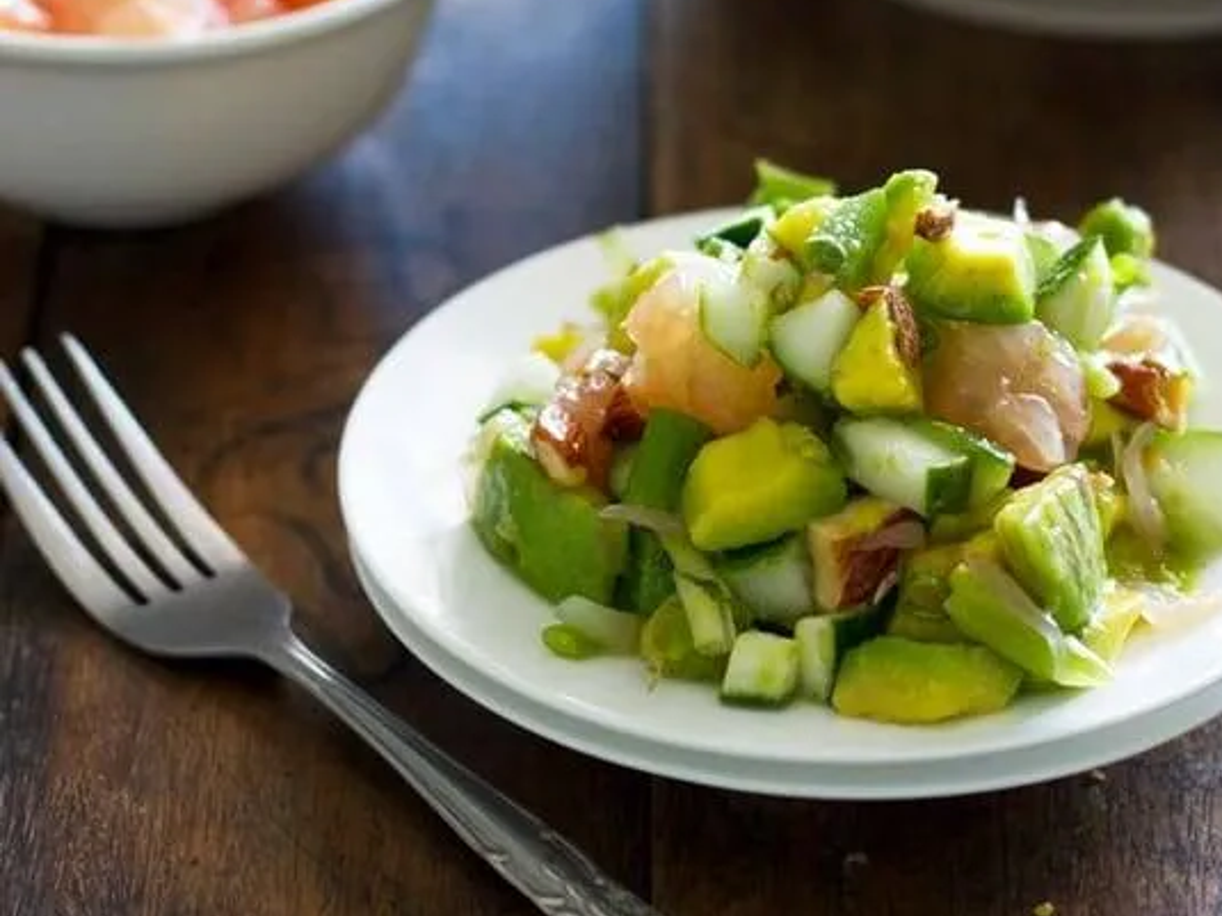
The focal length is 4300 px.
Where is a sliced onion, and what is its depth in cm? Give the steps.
Pixel: (1140, 489)
Edges: (1134, 435), (1154, 551)
Apparent span = √((1154 - 1134)² + (551 - 435)²) = 118 px
True span ≈ 2.0 cm
Depth = focal length · true span / apparent span = 4300 · 2.0 / 118 = 72.9 cm
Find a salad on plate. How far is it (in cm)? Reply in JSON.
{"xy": [866, 458], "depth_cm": 68.9}
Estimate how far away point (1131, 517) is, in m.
0.718
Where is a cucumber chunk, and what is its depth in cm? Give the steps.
Pixel: (921, 462)
Edges: (834, 444), (1008, 483)
Apparent span = √((1008 - 834)² + (483 - 444)²) = 178 px
True span ≈ 2.8 cm
Depth = focal length · true span / apparent span = 4300 · 2.8 / 178 = 67.6 cm
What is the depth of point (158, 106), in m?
0.837
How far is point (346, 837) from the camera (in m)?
0.712
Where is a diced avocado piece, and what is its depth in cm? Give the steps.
Pixel: (658, 496)
Edges: (640, 613), (672, 412)
Apparent span = √((672 - 640)² + (613 - 412)²) = 204 px
True span ≈ 3.3 cm
Depth = focal length · true span / apparent span = 4300 · 3.3 / 204 = 69.6 cm
